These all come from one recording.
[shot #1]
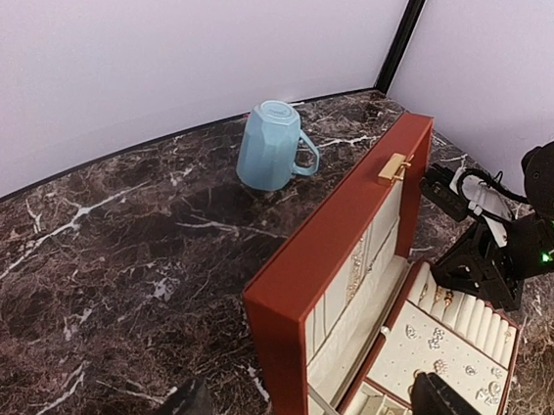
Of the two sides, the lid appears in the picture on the right.
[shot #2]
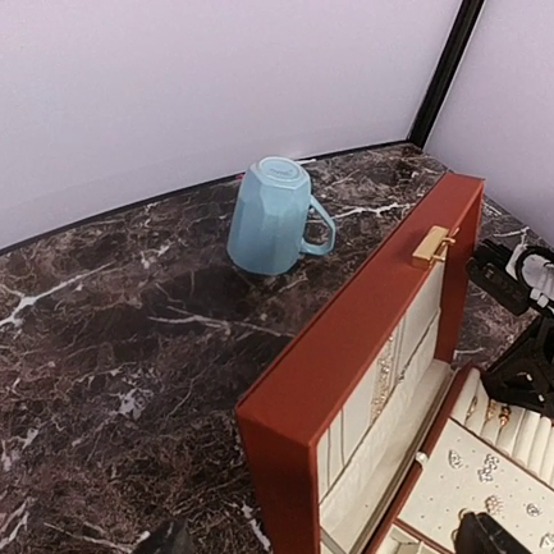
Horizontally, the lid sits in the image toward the right.
